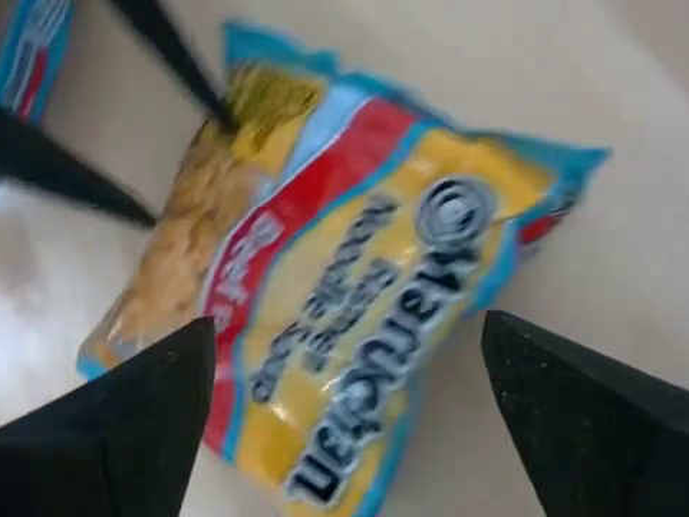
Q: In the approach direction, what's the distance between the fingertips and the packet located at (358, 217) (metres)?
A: 0.028 m.
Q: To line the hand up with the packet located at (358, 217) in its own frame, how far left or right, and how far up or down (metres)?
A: Right: 0.003 m, up: 0.021 m.
